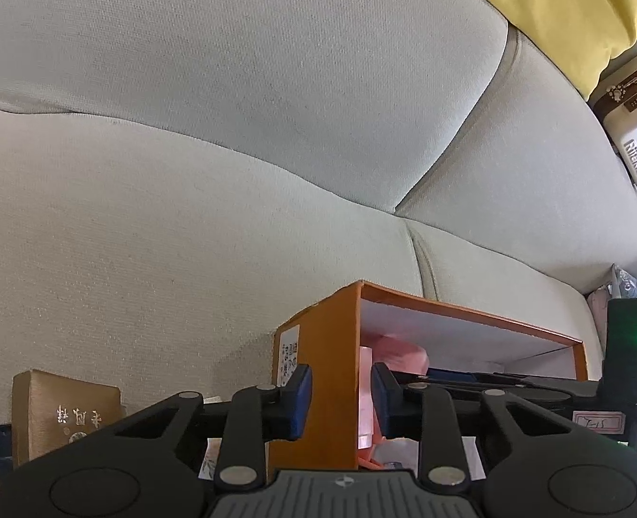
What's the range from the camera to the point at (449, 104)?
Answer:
34.4 cm
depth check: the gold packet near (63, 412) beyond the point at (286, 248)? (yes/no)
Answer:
no
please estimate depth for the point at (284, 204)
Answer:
33.6 cm
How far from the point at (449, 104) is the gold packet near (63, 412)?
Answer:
41.3 cm
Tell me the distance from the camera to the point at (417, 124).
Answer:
35.4 cm
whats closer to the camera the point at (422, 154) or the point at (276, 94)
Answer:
the point at (276, 94)
